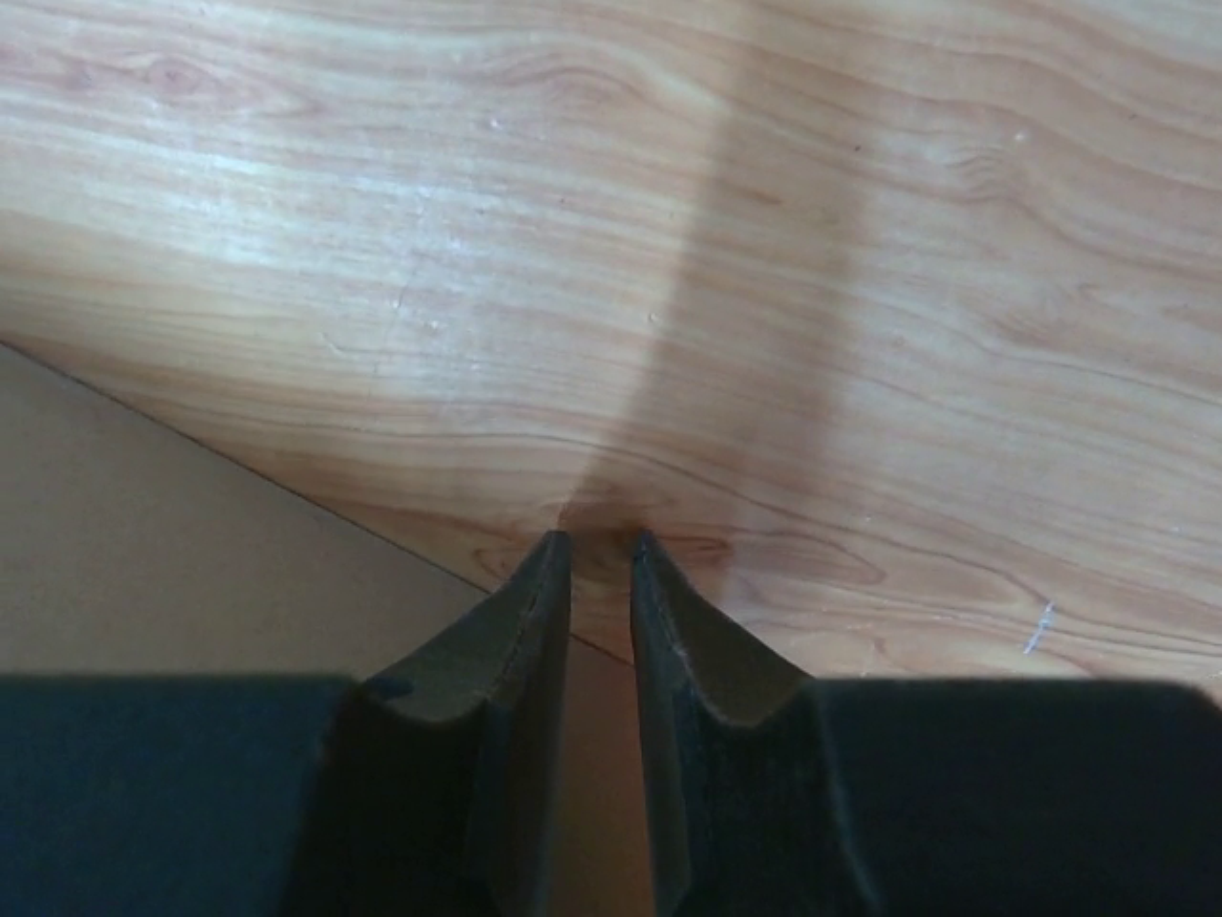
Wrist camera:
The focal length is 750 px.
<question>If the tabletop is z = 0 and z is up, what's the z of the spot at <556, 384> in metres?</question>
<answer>0.000 m</answer>
